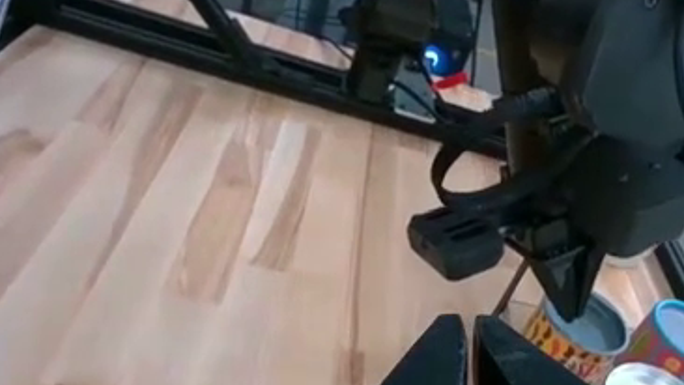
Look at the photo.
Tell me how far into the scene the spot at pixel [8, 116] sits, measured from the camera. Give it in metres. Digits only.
0.572

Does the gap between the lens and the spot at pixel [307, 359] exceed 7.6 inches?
Yes

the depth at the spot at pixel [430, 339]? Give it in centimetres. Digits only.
9.2

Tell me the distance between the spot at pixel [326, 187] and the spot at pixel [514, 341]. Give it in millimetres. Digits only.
521

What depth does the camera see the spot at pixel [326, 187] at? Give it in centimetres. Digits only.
60.8

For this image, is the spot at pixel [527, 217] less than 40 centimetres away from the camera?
Yes

